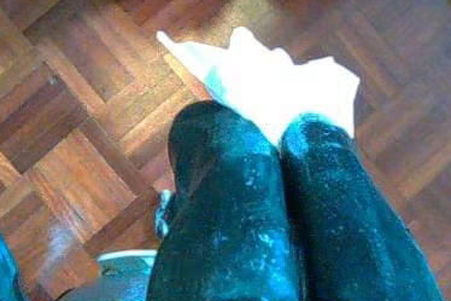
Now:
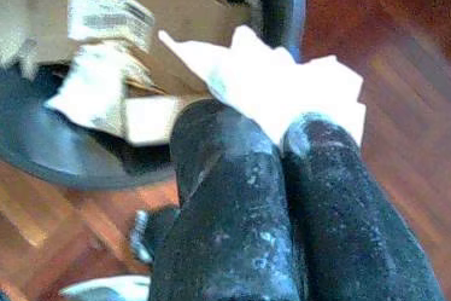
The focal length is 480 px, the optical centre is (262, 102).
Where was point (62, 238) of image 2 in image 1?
[19, 73]
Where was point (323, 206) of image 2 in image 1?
on the gripper
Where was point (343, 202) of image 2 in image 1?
on the gripper
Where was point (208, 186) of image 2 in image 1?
on the gripper
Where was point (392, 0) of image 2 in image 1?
out of view
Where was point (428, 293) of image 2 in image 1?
on the gripper
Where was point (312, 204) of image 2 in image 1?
on the gripper
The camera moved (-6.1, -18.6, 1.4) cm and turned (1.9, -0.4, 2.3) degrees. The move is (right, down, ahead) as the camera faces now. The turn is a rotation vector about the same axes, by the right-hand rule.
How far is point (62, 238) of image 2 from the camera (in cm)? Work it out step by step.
In image 1: (19, 73)
Lens distortion: small
Without the rotation = (19, 73) rotated by (-1.9, 0.4, -2.3) degrees = (23, 99)
Shift in y = 99 - 238 = -139 px
Pixels from centre = 99 - 102 = -3 px
Depth = (focal length × move down - pixels from centre × move ahead) / shift = (480 × (-18.6) - (-3) × 1.4) / (-139) = (-8928 - (-4.2)) / (-139) = -8923.8 / (-139) = 64.2 cm
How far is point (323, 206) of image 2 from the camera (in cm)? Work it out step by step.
In image 1: it moves with the camera, so can't triangulate
Estimated depth ≈ 6.2 cm
